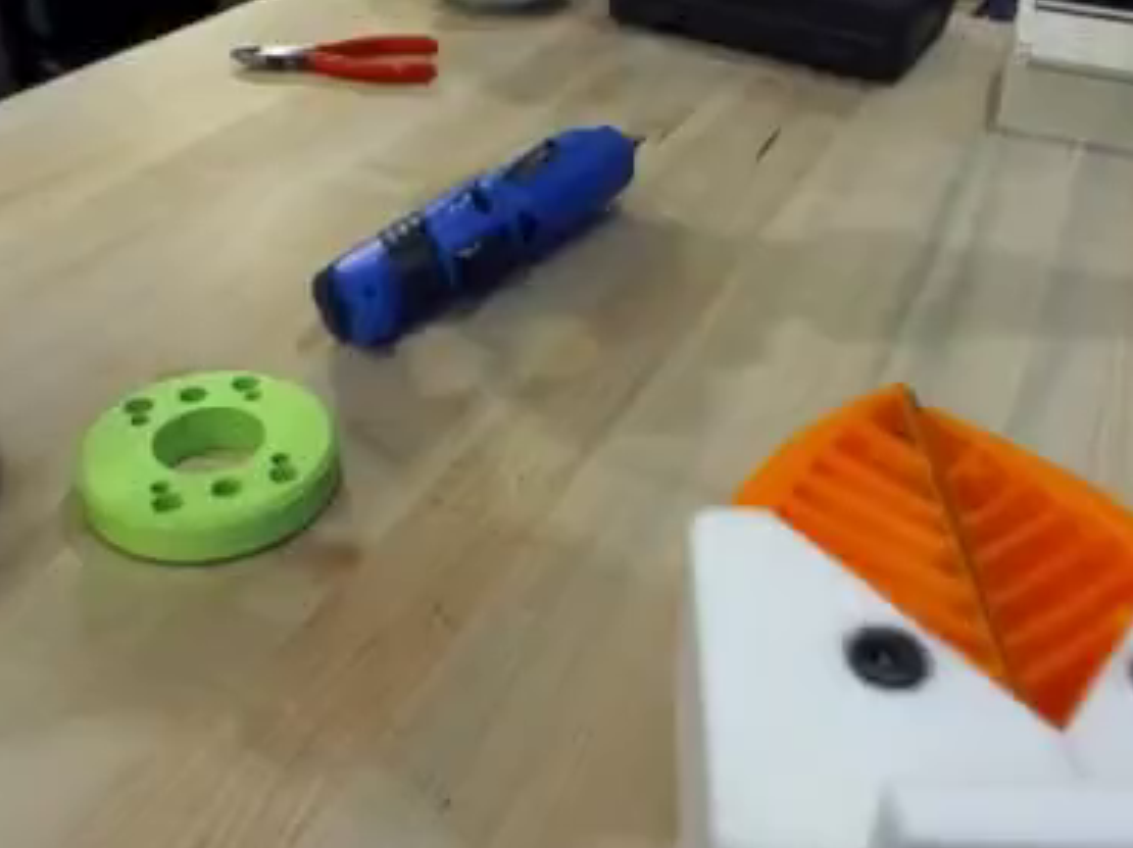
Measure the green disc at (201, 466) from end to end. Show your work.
True size ≈ 8.5 cm
Edges: (81, 466), (338, 466)
Apparent size = 338 − 81 = 257 px
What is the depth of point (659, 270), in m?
0.56
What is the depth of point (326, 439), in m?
0.40
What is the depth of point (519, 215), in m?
0.52
